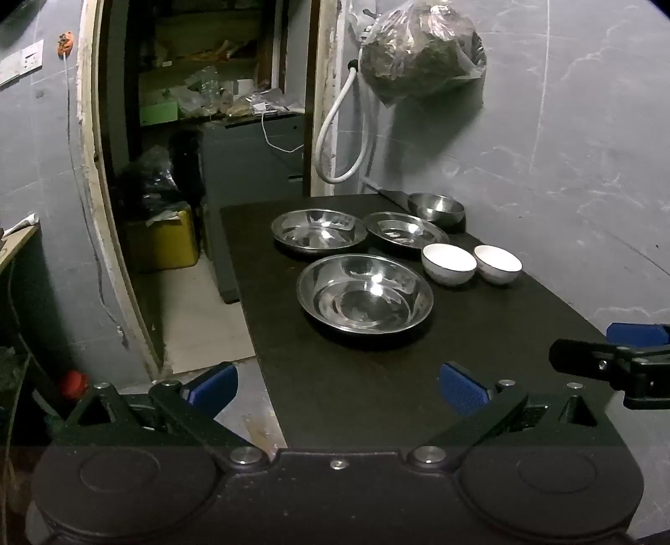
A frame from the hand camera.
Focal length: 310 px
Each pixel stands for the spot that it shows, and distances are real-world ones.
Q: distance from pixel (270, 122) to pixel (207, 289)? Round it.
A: 0.99 metres
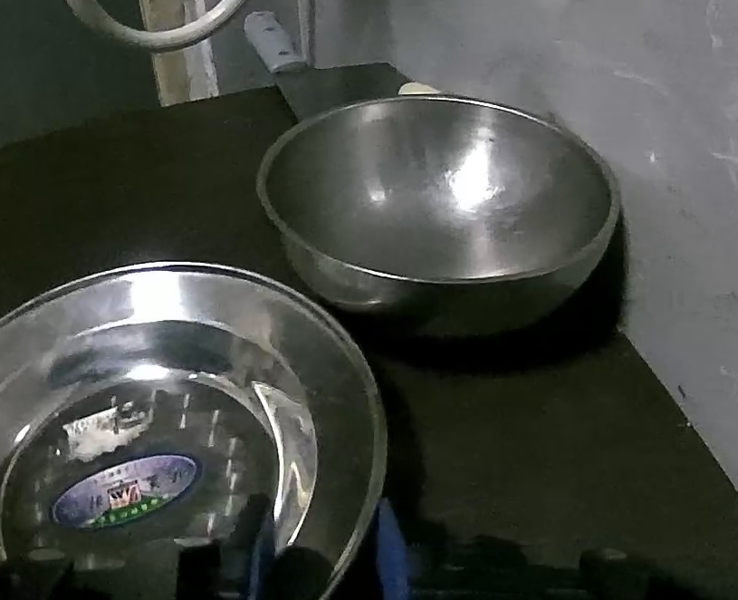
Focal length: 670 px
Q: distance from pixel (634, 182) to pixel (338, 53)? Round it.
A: 0.37 metres
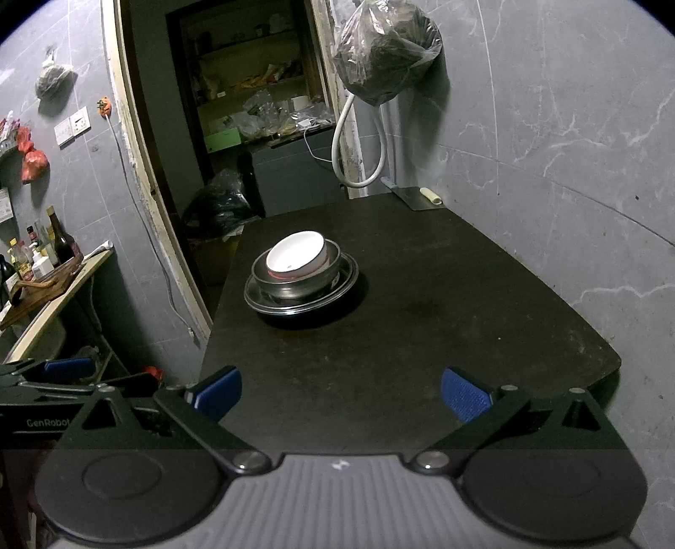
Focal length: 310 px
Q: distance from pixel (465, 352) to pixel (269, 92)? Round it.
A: 2.27 metres
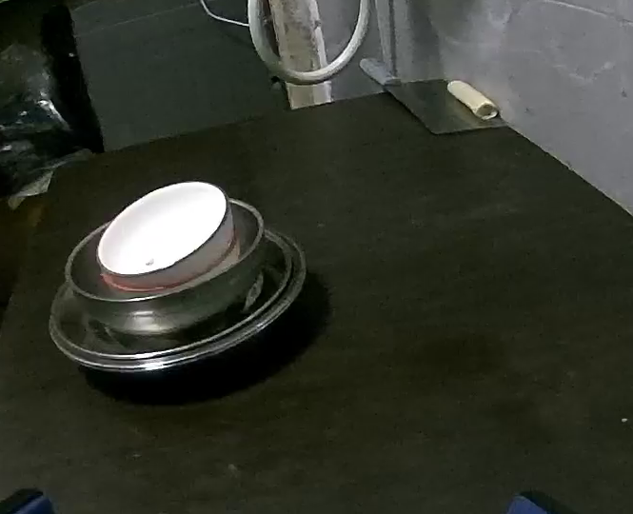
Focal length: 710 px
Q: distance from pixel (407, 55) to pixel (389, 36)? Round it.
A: 0.07 metres
